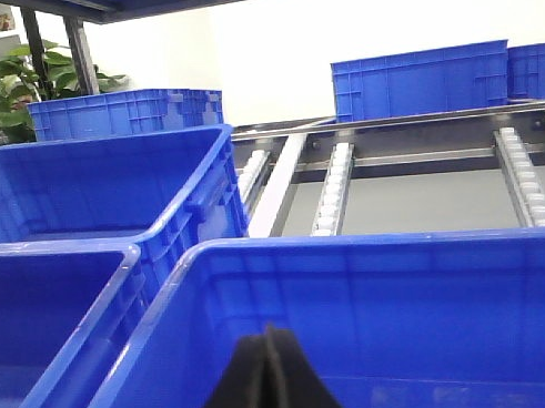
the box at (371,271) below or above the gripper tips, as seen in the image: above
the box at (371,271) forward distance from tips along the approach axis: 32.8 cm
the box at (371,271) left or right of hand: right
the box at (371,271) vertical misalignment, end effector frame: 13.1 cm down
